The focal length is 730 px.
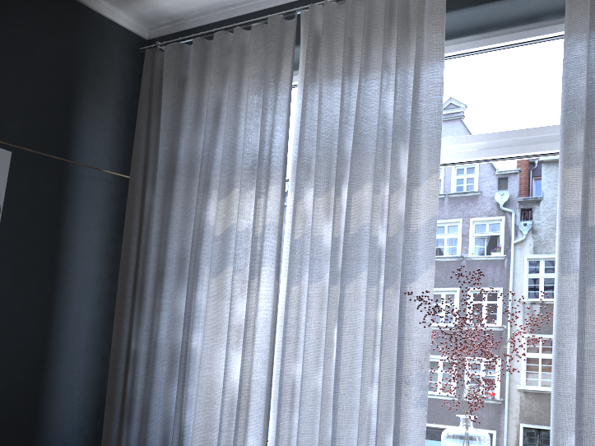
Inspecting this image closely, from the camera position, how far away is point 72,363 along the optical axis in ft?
11.4

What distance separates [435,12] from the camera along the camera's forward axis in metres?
2.82

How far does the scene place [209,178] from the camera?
335 cm

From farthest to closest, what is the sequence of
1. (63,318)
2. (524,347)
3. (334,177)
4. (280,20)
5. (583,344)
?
(63,318) > (280,20) > (334,177) > (524,347) > (583,344)

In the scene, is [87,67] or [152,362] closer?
[152,362]

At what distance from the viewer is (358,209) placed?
2816 mm

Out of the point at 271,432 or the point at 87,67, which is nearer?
the point at 271,432

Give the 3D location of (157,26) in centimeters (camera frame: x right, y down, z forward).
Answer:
(-74, -103, 395)

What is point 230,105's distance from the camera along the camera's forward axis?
3313 mm

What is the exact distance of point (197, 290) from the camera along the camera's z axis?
10.7 ft

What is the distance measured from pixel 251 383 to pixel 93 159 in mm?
1447

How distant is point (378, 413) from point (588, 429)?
71cm

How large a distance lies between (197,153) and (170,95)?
1.11 feet

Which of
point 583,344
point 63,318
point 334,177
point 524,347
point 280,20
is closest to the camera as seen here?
point 583,344

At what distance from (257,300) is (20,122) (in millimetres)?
1361

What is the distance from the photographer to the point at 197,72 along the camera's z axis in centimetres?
348

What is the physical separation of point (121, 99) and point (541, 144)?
7.00ft

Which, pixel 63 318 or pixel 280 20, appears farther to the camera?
pixel 63 318

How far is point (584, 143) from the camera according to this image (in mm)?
2361

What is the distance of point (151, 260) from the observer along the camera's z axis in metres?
3.40

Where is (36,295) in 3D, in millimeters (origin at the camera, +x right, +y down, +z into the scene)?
(-1193, 330, 3340)

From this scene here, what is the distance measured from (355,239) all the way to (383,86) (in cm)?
60

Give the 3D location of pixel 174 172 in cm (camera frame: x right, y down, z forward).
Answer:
(-58, -24, 349)
